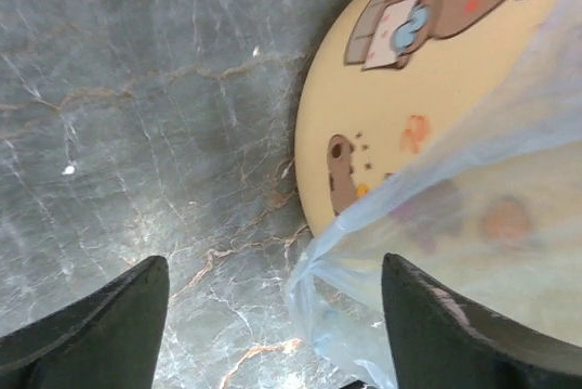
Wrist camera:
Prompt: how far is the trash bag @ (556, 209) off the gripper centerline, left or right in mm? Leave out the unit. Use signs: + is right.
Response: +85

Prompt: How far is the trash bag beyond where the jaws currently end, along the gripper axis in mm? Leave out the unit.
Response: 7

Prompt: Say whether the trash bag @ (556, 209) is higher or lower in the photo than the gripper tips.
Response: higher

